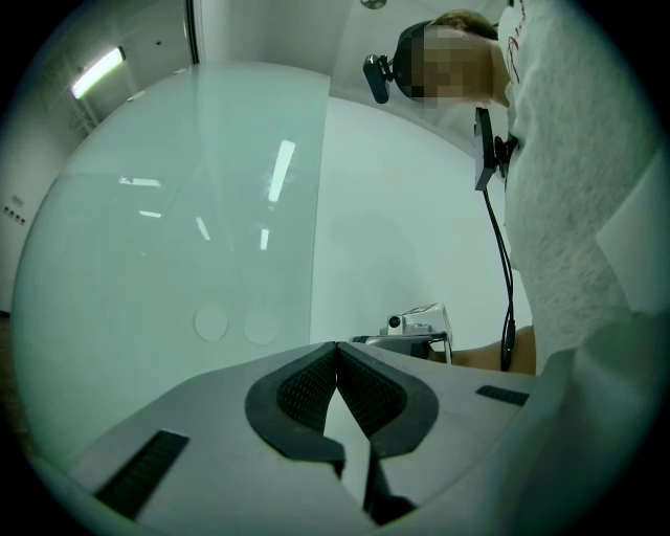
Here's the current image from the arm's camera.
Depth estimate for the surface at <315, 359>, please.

85mm

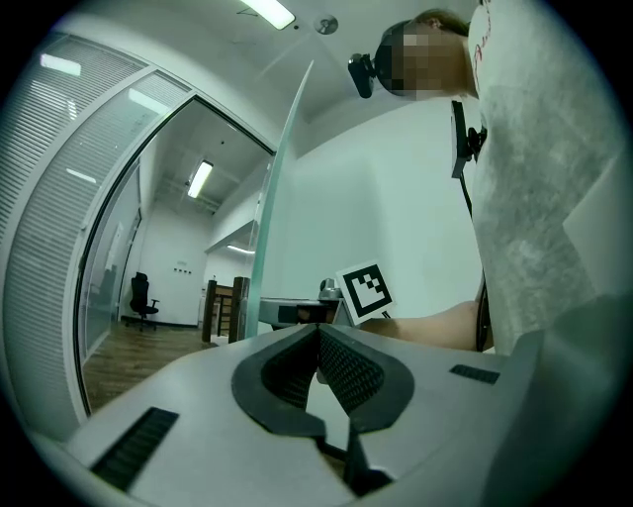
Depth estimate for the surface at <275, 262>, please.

1020mm

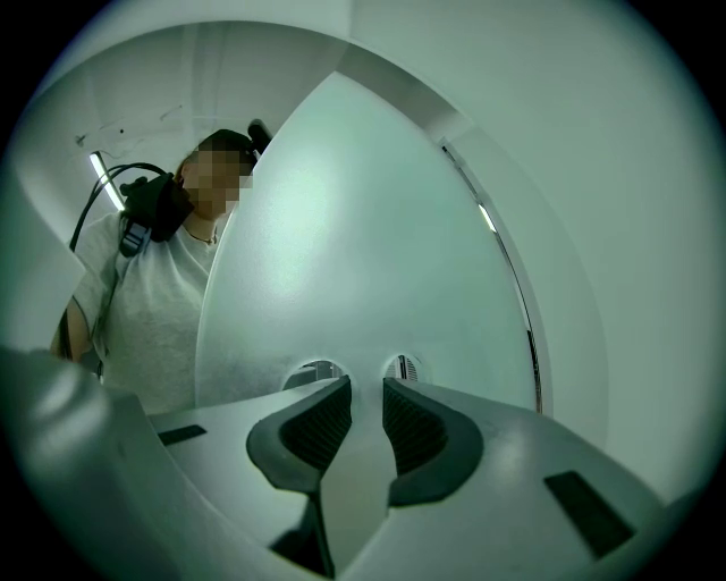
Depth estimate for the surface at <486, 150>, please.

624mm

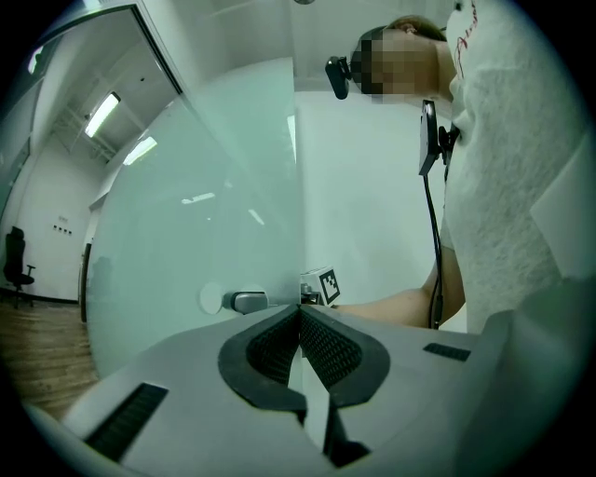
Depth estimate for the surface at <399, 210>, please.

510mm

